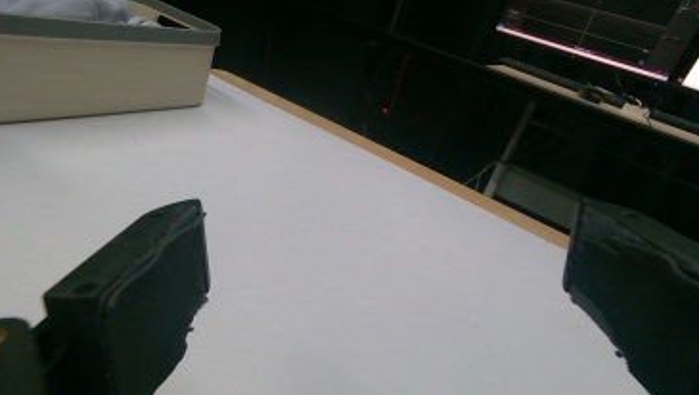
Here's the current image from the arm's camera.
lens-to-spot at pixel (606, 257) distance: 8 cm
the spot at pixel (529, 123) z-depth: 164 cm
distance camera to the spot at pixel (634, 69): 139 cm
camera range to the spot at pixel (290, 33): 164 cm
